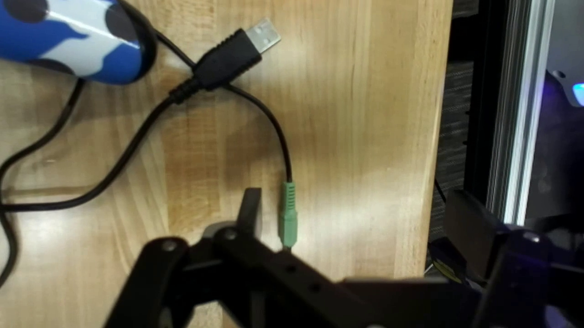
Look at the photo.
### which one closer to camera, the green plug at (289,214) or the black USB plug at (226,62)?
the black USB plug

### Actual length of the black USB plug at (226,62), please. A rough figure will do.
58 millimetres

